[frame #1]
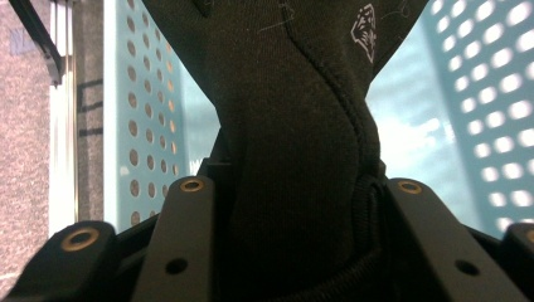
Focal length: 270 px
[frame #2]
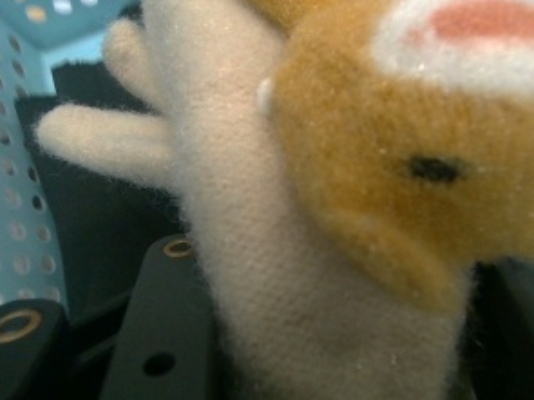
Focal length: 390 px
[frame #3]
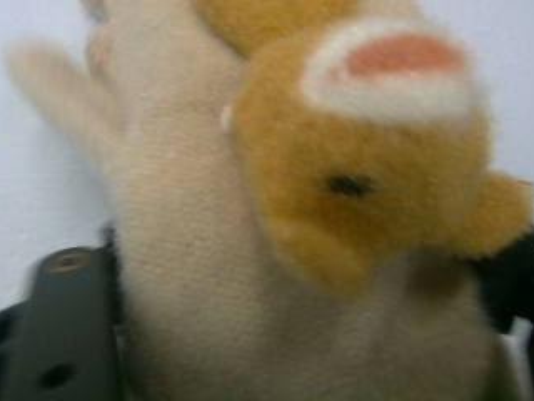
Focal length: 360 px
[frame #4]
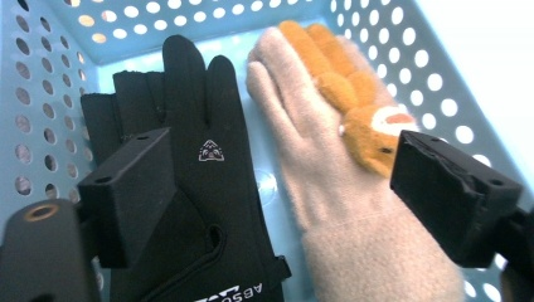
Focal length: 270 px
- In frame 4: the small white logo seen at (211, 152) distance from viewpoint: 16 centimetres
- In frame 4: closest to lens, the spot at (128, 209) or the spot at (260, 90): the spot at (128, 209)
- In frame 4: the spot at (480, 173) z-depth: 7 centimetres
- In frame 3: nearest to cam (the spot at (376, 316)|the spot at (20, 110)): the spot at (376, 316)
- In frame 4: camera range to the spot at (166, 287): 13 centimetres
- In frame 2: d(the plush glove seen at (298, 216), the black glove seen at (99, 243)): 14 centimetres
